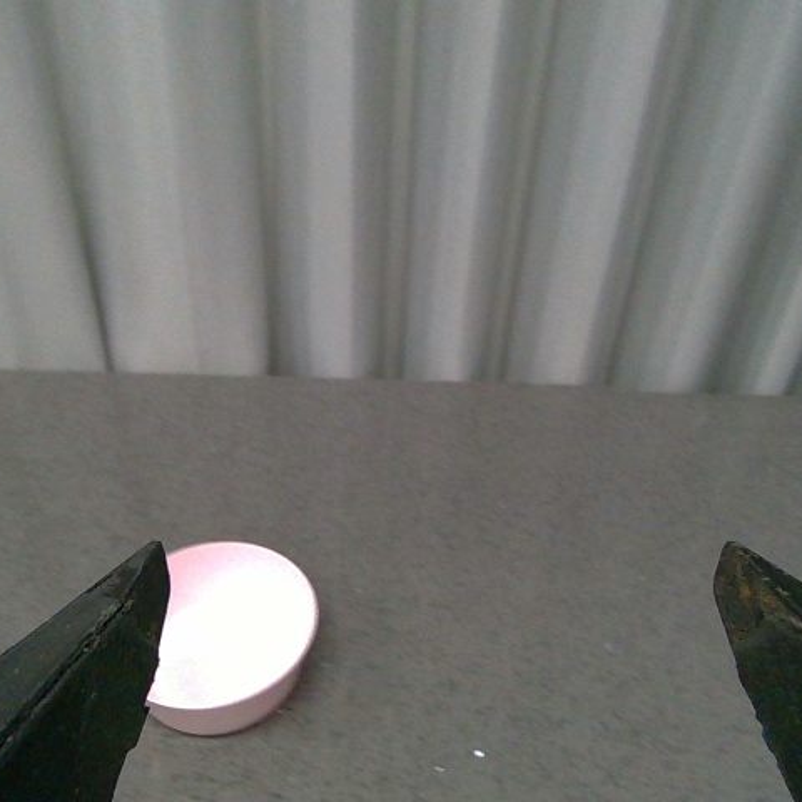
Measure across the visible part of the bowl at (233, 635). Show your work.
Actual size ≈ 11.5 cm
Edges: (222, 733), (249, 543)
Size in the image = sqrt((249 - 222)^2 + (733 - 543)^2) = 192 px
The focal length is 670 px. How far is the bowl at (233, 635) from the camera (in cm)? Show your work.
Depth = focal length * actual size / size in the image = 670 * 11.5 / 192 = 40.1 cm
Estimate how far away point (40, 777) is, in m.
0.069
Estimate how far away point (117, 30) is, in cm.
54.4
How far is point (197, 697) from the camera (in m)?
0.387
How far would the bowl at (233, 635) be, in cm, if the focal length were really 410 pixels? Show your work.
Depth = focal length * actual size / size in the image = 410 * 11.5 / 192 = 24.6 cm
